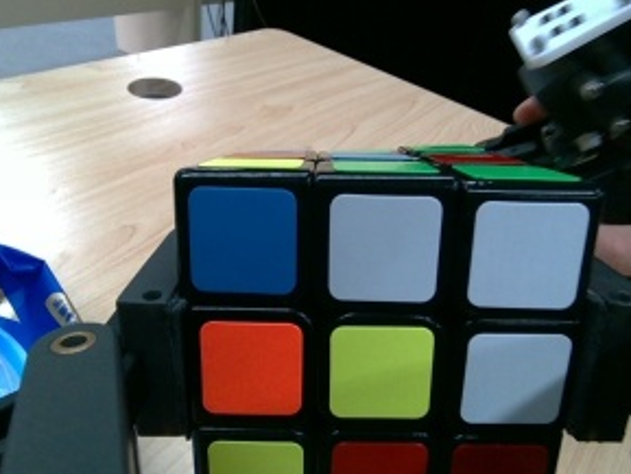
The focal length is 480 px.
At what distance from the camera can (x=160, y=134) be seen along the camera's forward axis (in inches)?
15.05

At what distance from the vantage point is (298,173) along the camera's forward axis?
7.2 centimetres

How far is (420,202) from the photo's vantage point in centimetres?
7.1

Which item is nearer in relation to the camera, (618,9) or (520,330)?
(520,330)

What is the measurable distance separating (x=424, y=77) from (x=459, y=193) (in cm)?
119.9

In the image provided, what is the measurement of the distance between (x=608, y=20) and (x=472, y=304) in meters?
0.16

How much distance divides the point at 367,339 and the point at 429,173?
2.7 centimetres

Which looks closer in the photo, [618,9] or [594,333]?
[594,333]

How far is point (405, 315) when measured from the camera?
0.242ft

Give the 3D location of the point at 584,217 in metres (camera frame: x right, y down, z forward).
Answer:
(0.040, -0.003, 0.071)

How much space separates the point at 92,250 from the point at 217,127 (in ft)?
0.57

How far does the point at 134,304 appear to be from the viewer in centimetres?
7.3

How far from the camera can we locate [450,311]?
73mm

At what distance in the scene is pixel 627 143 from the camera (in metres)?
0.20

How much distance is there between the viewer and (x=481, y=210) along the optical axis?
7.1 cm

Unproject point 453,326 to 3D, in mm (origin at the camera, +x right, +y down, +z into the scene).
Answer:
(21, 14, 74)

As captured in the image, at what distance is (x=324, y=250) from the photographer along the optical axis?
0.07m

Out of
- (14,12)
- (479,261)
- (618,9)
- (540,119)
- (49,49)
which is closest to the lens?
(479,261)

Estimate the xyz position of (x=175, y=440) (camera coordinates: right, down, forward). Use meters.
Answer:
(-0.057, 0.083, 0.192)

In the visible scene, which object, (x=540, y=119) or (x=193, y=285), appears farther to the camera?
(x=540, y=119)

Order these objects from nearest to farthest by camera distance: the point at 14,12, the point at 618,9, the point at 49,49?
1. the point at 618,9
2. the point at 14,12
3. the point at 49,49

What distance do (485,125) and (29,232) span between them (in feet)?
1.36
